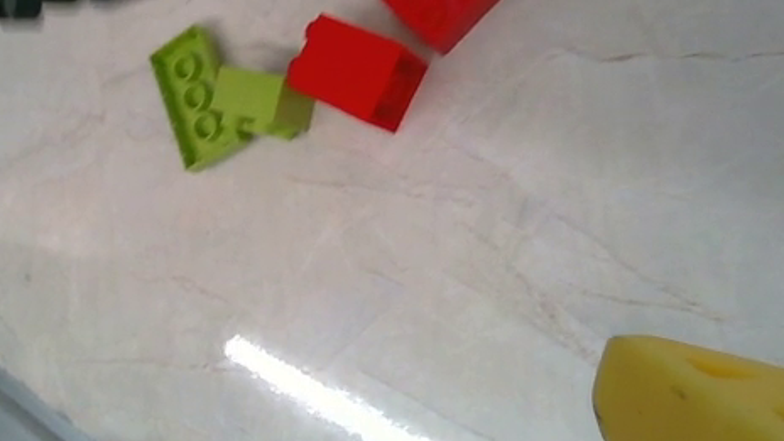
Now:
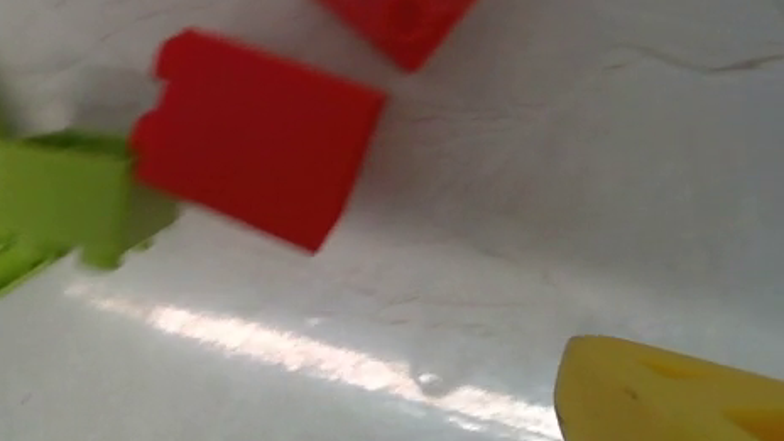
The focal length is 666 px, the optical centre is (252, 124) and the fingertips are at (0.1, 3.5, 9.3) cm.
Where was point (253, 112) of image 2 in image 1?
[348, 53]
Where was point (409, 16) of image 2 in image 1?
[440, 21]
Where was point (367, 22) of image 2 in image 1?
[414, 21]
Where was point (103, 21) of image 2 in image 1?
[287, 24]
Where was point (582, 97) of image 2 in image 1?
[532, 73]
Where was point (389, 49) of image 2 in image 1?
[429, 41]
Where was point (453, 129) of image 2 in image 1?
[461, 88]
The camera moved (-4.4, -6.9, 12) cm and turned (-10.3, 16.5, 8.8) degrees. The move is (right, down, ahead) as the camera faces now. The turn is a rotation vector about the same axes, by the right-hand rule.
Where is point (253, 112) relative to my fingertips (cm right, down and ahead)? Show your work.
Match in image 1: (348, 53)
Lens distortion: small
Without the rotation = (348, 53) rotated by (10.3, -16.5, -8.8) degrees = (133, -72)
Parallax in y = -72 − 112 = -184 px
Pixels from centre = -72 − 124 = -196 px
Depth = (focal length × move down − pixels from centre × move ahead) / parallax = (666 × (-6.9) − (-196) × 12) / (-184) = (-4595.4 − (-2352)) / (-184) = -2243.4 / (-184) = 12.2 cm
Right of the camera = (x − centre x) × depth / focal length = (253 − 252) × 12.2 / 666 = 0.0 cm
Down from the camera = (y − centre y) × depth / focal length = (112 − 124) × 12.2 / 666 = -0.2 cm
From the fingertips = (right, down, depth) − fingertips = (0.0, -0.2, 12.2) − (0.1, 3.5, 9.3) = (-0.1, -3.7, 2.9) cm
Between the fingers? no
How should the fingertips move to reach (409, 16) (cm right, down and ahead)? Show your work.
Match in image 1: (440, 21)
Lens distortion: small
Without the rotation = (440, 21) rotated by (10.3, -16.5, -8.8) degrees = (220, -114)
Parallax in x = 220 − 409 = -189 px
Pixels from centre = 220 − 252 = -32 px
Depth = (focal length × move right − pixels from centre × move ahead) / parallax = (666 × (-4.4) − (-32) × 12) / (-189) = (-2930.4 − (-384)) / (-189) = -2546.4 / (-189) = 13.5 cm
Right of the camera = (x − centre x) × depth / focal length = (409 − 252) × 13.5 / 666 = 3.2 cm
Down from the camera = (y − centre y) × depth / focal length = (16 − 124) × 13.5 / 666 = -2.2 cm
From the fingertips = (right, down, depth) − fingertips = (3.2, -2.2, 13.5) − (0.1, 3.5, 9.3) = (3.1, -5.7, 4.2) cm
Between the fingers? no
